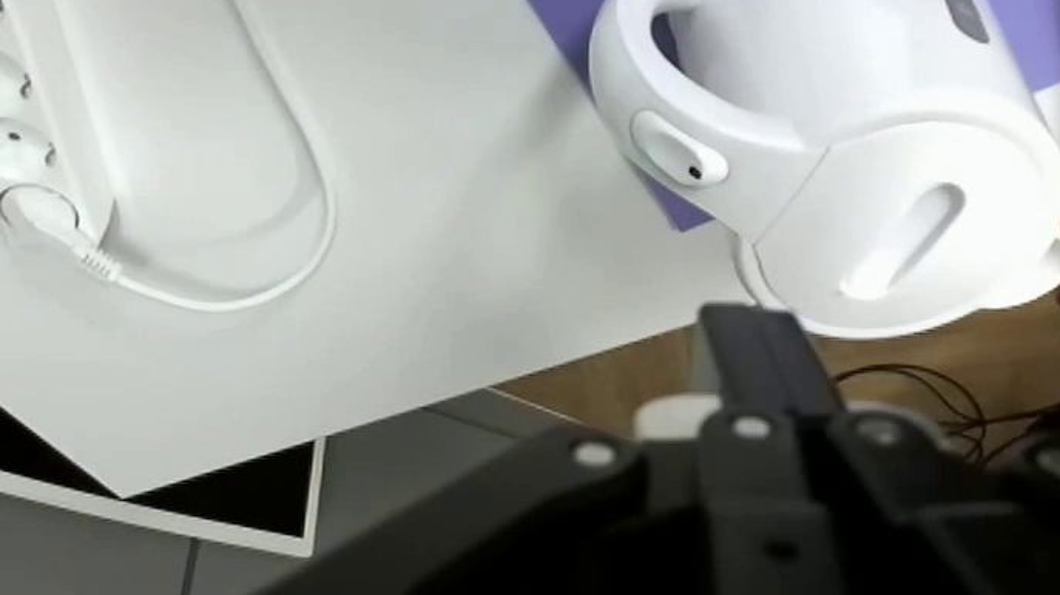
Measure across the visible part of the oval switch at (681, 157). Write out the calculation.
Actual size ≈ 3.7 cm
Endpoints: (631, 125), (720, 181)
Size in pixels = √((720 − 631)² + (181 − 125)²) = 105 px
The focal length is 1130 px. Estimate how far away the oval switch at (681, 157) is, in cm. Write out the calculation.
Depth = focal length × actual size / size in pixels = 1130 × 3.7 / 105 = 39.8 cm
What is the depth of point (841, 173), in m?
0.39
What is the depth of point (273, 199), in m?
0.63
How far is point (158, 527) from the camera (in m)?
1.33
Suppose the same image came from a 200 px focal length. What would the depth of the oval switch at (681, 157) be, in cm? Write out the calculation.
Depth = focal length × actual size / size in pixels = 200 × 3.7 / 105 = 7.0 cm
